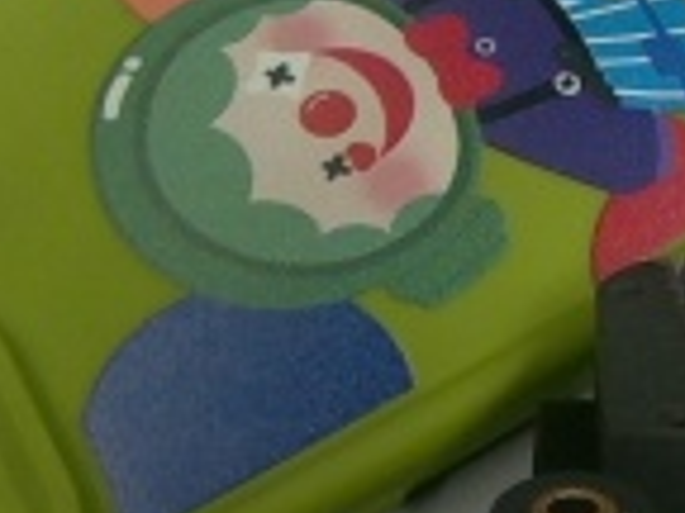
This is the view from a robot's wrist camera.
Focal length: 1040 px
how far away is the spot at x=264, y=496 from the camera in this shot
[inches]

About 4.2 inches from the camera.

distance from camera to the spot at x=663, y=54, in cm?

Somewhere near 12.8 centimetres.

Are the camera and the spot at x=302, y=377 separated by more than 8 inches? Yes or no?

no

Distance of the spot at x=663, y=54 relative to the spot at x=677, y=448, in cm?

roughly 7.5 centimetres

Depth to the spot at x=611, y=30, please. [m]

It's about 0.130 metres away.

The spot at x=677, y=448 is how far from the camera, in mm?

Maybe 68 millimetres.

